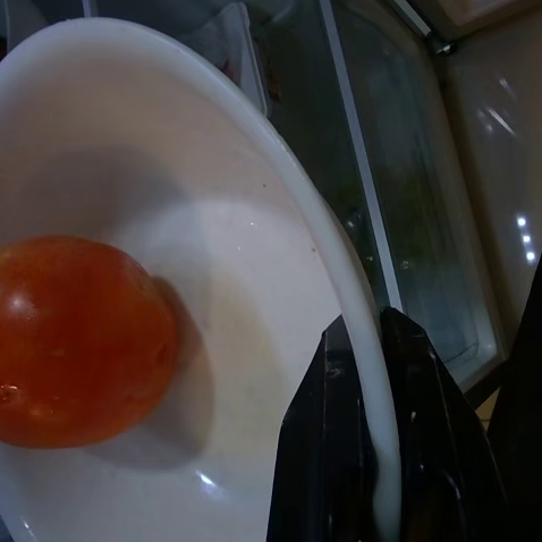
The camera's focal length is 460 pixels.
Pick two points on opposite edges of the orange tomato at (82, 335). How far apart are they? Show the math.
True size ≈ 5.9 cm
Opposite edges: (82, 238), (82, 446)
Apparent size = 446 - 238 = 208 px
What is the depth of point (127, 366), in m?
0.13
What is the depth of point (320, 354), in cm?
7.8
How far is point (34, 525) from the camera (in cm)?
14.9
